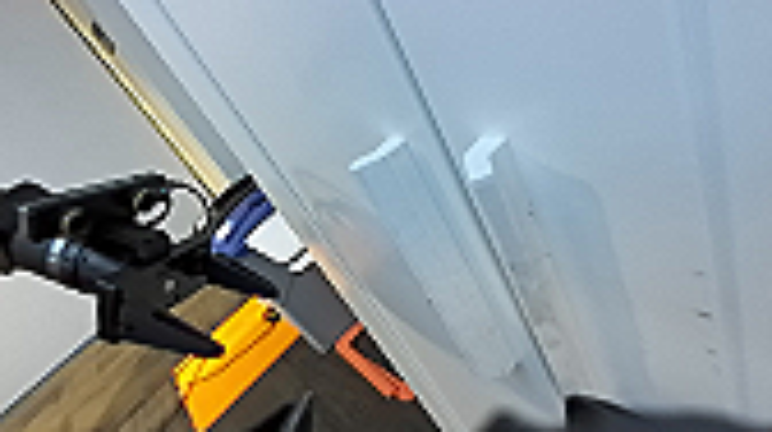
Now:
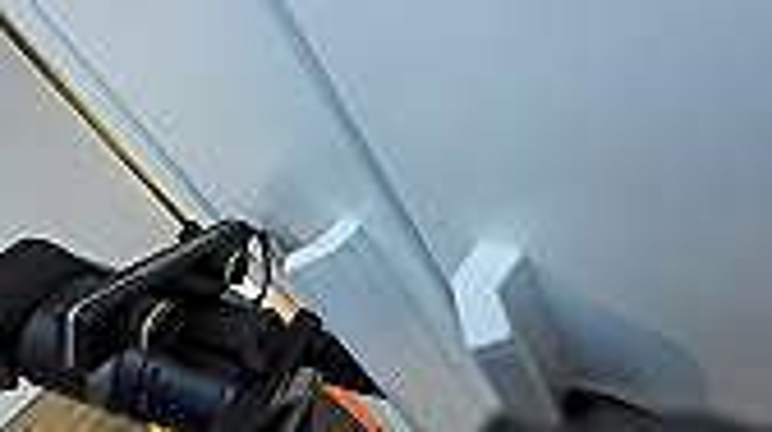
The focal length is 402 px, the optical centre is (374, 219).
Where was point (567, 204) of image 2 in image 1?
[522, 100]
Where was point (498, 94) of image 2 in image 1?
[489, 42]
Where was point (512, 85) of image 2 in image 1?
[495, 37]
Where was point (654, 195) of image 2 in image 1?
[557, 88]
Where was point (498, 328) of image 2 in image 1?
[486, 168]
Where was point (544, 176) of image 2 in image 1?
[511, 86]
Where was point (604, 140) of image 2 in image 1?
[535, 61]
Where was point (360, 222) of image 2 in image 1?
[405, 138]
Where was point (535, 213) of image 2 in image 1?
[508, 109]
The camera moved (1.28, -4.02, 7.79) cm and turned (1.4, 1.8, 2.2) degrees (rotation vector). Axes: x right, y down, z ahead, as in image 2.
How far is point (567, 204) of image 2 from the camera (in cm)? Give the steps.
Match in image 1: (522, 100)
Lens distortion: small
With the camera's turn undone = (522, 100) rotated by (-1.4, -1.8, -2.2) degrees = (502, 107)
Shift in y = 107 - 204 = -97 px
Pixels from centre = 107 - 219 = -112 px
Depth = (focal length × move down - pixels from centre × move ahead) / shift = (402 × (-4.02) - (-112) × 7.79) / (-97) = (-1616.04 - (-872.48)) / (-97) = -743.56 / (-97) = 7.7 cm
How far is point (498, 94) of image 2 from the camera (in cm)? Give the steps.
Match in image 1: (489, 42)
Lens distortion: small
With the camera's turn undone = (489, 42) rotated by (-1.4, -1.8, -2.2) degrees = (468, 51)
Shift in y = 51 - 94 = -43 px
Pixels from centre = 51 - 219 = -168 px
Depth = (focal length × move down - pixels from centre × move ahead) / shift = (402 × (-4.02) - (-168) × 7.79) / (-43) = (-1616.04 - (-1308.72)) / (-43) = -307.32 / (-43) = 7.1 cm
